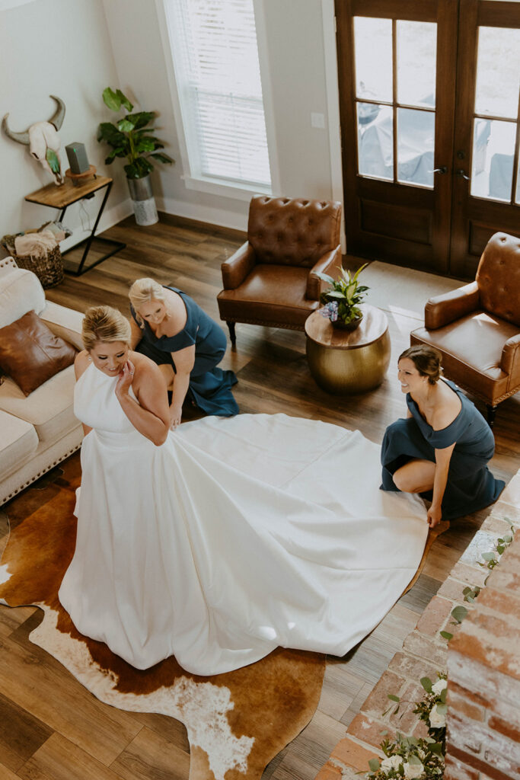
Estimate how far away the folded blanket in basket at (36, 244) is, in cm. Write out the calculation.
Endpoints: (14, 250), (58, 242)
Real span ≈ 37.3 cm
Span in pixels = √((58 - 14)² + (250 - 242)²) = 45 px
Focal length ≈ 730 px
Distance = focal length × real span / span in pixels = 730 × 37.3 / 45 = 605.1 cm
